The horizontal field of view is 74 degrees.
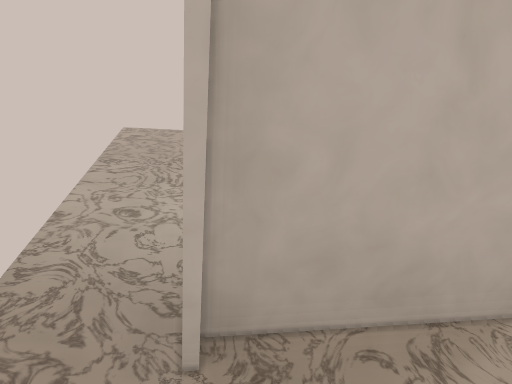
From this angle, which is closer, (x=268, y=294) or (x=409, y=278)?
(x=268, y=294)

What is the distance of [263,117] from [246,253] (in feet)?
2.19

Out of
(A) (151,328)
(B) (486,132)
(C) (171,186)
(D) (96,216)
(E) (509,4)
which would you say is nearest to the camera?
(E) (509,4)

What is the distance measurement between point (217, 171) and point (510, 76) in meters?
1.38

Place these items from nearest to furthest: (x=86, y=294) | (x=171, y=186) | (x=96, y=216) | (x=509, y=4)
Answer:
(x=509, y=4) < (x=86, y=294) < (x=96, y=216) < (x=171, y=186)

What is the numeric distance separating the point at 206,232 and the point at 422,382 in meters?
1.32

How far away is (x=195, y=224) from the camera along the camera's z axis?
52.40 inches

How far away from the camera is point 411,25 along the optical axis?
4.450 ft

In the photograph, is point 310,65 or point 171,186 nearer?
point 310,65

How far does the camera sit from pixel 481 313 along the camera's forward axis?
84.40 inches

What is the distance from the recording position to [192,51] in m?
1.08

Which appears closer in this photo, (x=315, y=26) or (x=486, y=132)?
(x=315, y=26)

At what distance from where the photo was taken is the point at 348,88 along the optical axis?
1.42m

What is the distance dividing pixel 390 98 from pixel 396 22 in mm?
295

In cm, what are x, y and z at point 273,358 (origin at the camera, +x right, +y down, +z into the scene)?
(9.1, 86.3, 175.6)

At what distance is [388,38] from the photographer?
4.468 feet

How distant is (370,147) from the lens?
1.54 metres

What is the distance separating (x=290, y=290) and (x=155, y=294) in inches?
34.44

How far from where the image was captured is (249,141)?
143.9cm

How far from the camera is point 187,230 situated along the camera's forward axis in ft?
4.38

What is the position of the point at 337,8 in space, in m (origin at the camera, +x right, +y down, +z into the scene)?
(0.309, -0.696, 1.286)

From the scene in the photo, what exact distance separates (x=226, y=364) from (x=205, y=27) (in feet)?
4.99

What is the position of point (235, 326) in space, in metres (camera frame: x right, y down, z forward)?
(-0.112, 0.733, 1.846)
